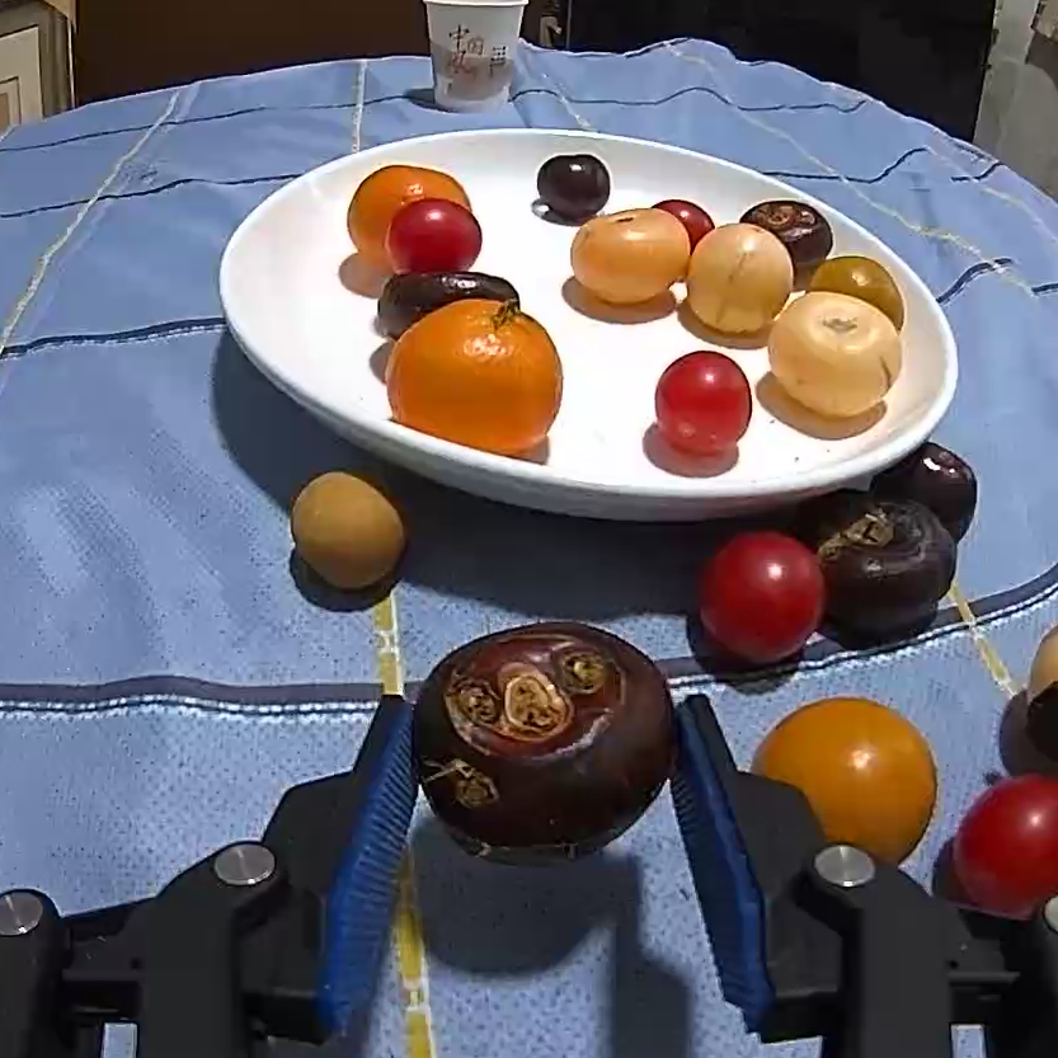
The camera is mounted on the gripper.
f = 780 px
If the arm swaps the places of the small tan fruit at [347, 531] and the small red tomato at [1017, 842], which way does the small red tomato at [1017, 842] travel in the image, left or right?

left

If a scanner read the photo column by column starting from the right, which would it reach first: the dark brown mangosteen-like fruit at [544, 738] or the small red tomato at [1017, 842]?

the small red tomato

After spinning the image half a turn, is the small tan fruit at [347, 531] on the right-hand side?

yes

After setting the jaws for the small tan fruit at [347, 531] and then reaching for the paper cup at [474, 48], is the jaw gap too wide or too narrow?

too narrow

